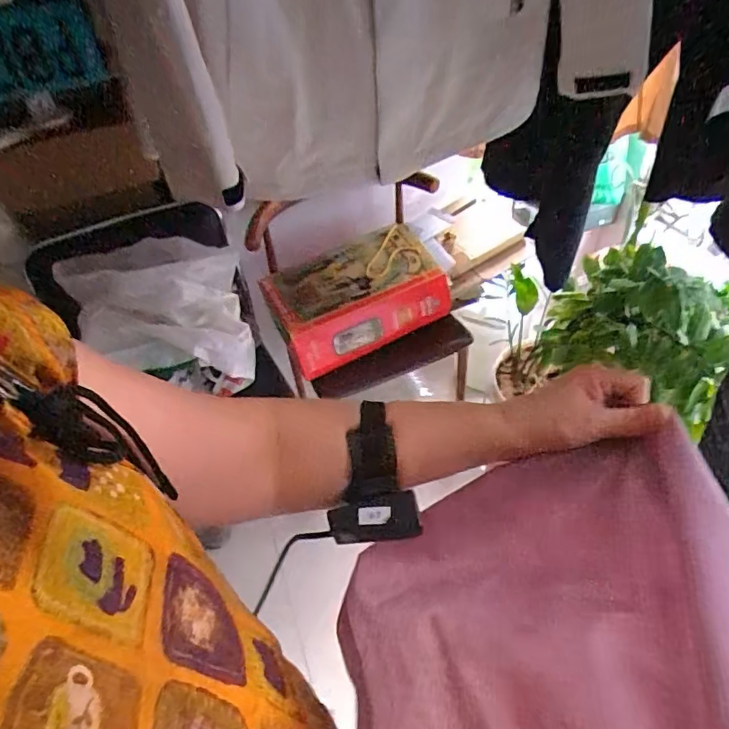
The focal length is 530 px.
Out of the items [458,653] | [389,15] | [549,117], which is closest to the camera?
[458,653]

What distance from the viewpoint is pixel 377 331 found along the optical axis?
133.2 centimetres

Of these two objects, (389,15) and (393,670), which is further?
(389,15)

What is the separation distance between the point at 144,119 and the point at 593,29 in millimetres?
494

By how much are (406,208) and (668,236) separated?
0.793 m

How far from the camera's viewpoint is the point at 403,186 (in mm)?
1637

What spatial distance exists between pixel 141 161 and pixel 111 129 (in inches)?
3.55

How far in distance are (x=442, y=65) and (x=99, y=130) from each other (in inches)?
40.26

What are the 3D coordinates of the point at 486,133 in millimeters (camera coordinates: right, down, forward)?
(178, -337, 774)

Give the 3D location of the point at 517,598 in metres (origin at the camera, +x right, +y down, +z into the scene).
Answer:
(0.111, 0.170, 0.383)

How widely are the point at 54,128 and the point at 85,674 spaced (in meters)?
1.462

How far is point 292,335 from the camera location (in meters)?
1.309

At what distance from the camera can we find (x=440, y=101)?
69.1cm

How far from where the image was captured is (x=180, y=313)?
119.4cm

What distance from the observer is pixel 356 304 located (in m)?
1.335

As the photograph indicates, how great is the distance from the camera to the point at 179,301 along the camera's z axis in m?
1.148

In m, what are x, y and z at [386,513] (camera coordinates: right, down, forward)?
(0.017, 0.114, 0.405)

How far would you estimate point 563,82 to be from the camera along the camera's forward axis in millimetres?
691

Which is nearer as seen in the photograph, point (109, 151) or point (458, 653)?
point (458, 653)

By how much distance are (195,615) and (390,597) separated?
0.284 meters

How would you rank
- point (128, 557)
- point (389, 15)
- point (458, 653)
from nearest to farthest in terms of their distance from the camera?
point (128, 557) < point (458, 653) < point (389, 15)

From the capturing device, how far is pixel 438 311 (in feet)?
4.542

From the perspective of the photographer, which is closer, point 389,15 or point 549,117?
point 389,15
